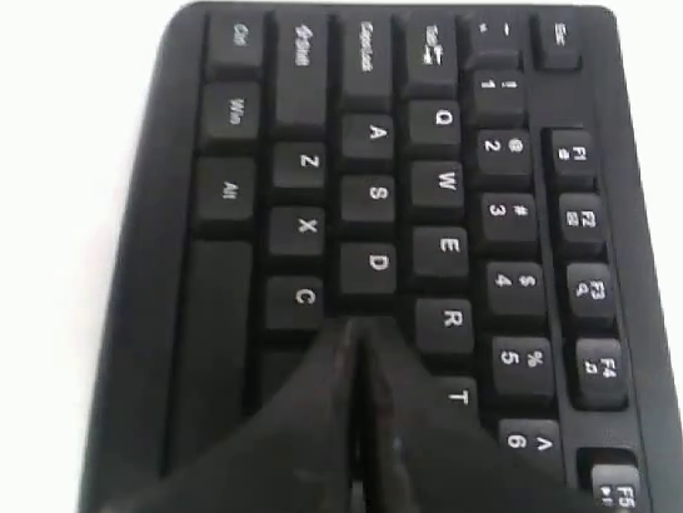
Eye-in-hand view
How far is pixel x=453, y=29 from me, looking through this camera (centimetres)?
Depth: 18.0 cm.
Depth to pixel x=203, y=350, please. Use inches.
About 6.1 in from the camera.
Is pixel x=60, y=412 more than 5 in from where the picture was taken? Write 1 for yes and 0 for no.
1
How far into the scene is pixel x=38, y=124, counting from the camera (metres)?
About 0.187 m.
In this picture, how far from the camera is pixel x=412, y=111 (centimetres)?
About 17.2 cm.
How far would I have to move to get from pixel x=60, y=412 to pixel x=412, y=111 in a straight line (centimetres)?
approx 12.3 cm
